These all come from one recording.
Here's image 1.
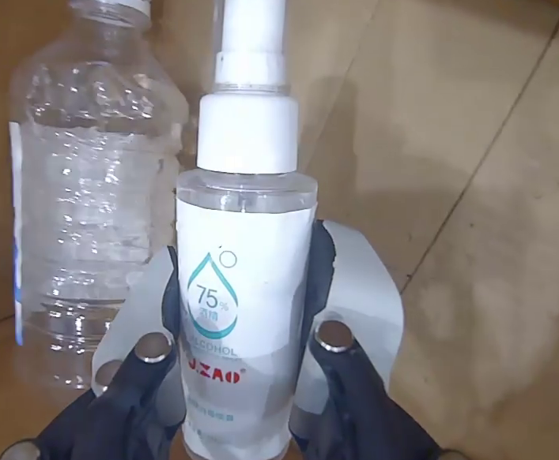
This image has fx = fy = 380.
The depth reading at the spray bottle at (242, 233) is 3.4 in.
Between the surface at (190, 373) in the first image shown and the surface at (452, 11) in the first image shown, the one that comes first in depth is the surface at (190, 373) in the first image shown.
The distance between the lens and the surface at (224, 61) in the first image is 3.5 in.
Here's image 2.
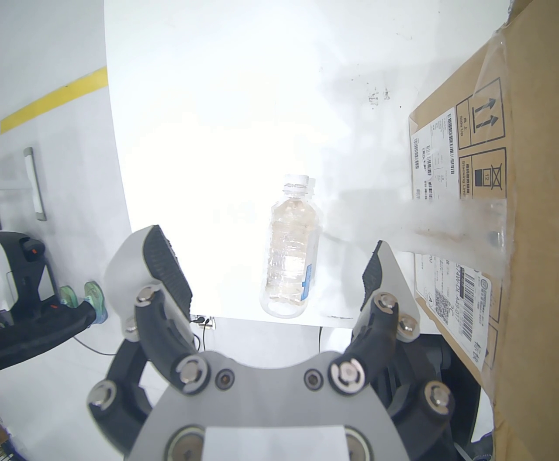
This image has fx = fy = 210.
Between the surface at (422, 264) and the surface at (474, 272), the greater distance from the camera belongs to the surface at (422, 264).
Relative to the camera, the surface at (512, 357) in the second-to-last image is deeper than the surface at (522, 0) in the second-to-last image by 0.8 in.
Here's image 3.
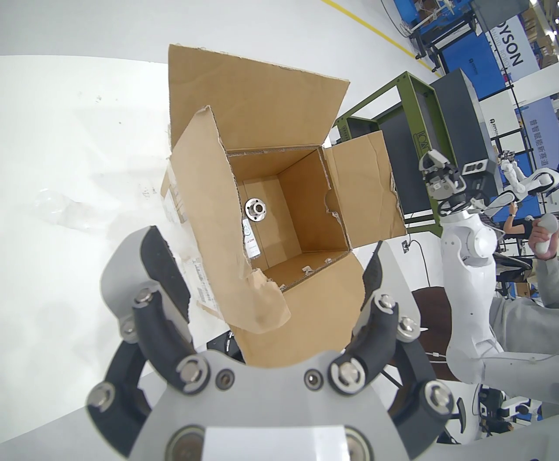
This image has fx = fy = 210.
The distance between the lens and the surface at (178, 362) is 2.4 in.
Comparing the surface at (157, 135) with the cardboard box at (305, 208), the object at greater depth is the cardboard box at (305, 208).
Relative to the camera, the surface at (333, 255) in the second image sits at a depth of 11.7 in.
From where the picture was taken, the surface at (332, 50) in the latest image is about 76.5 in away.
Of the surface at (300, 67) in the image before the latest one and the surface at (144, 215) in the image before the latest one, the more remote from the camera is the surface at (144, 215) in the image before the latest one.
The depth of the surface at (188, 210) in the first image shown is 3.6 in.
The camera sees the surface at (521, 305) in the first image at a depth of 5.9 in.
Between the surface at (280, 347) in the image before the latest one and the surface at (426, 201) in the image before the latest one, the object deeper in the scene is the surface at (280, 347) in the image before the latest one.
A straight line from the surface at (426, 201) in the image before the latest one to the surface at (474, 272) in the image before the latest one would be 3.7 in long.
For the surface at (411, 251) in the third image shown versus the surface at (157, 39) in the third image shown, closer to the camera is the surface at (157, 39) in the third image shown.
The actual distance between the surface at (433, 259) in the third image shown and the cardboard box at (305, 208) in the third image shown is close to 111.6 in.
